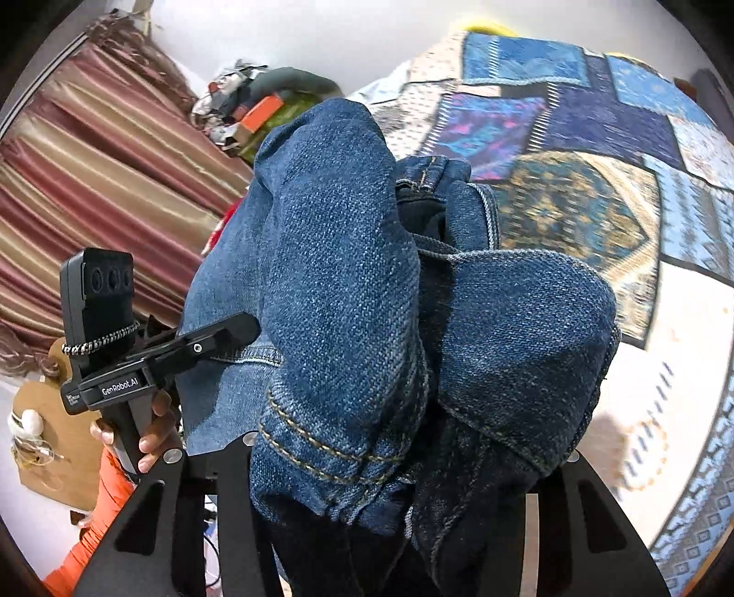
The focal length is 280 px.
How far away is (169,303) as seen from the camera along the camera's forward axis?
1453mm

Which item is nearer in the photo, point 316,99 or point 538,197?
point 538,197

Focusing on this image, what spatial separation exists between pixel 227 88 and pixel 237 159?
50.4cm

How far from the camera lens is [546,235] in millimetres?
213

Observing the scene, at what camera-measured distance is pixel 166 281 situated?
4.595 feet

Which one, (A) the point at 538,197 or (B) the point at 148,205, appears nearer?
(A) the point at 538,197

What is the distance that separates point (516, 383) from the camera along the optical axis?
57 mm

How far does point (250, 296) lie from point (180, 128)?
193.4cm

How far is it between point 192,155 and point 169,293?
88.4 centimetres

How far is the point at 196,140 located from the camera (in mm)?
1299

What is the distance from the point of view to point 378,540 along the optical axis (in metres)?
0.060

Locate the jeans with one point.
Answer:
[343, 276]

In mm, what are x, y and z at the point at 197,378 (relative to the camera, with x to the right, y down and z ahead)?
(-110, 43, 151)

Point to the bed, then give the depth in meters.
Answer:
(596, 206), 0.179 meters

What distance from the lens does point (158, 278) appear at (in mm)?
1363

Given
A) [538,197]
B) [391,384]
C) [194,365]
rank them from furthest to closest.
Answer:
[538,197] > [194,365] > [391,384]

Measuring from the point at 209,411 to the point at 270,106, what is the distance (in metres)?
1.573

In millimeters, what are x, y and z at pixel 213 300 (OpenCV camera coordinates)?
(-100, -6, 160)

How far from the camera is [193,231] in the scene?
1440 mm
